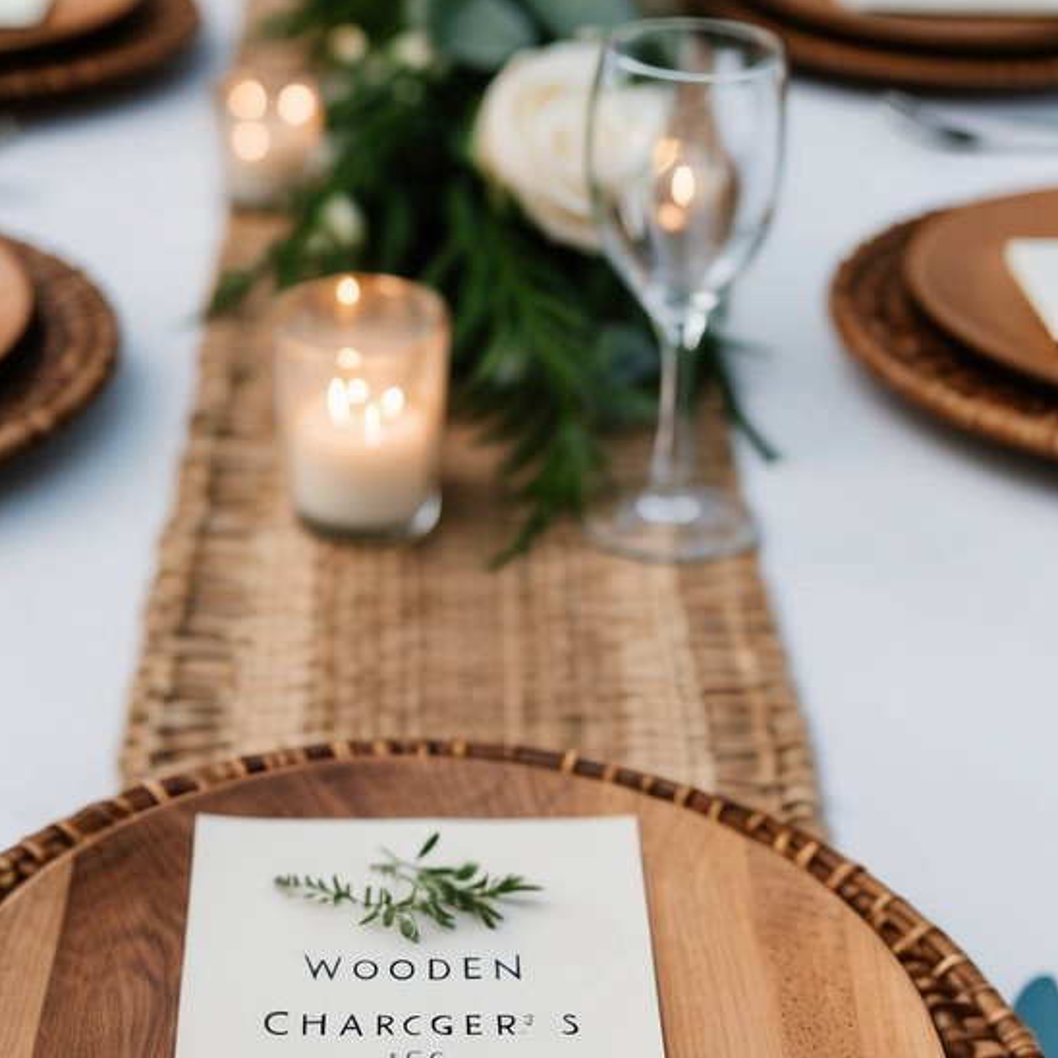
Of pixel (x=408, y=966) and pixel (x=975, y=707), the one in front from the camera's view is pixel (x=408, y=966).
Looking through the camera, the wine glass at (x=682, y=238) is about 1.183 m away.
The distance separating pixel (x=975, y=707) and the wine glass at (x=682, y=238) is roughly 0.208 m.
The distance between the camera and pixel (x=728, y=124) comes out to 1.152 m.
Along the camera's viewing axis, pixel (x=487, y=709) is 1.111 m out.
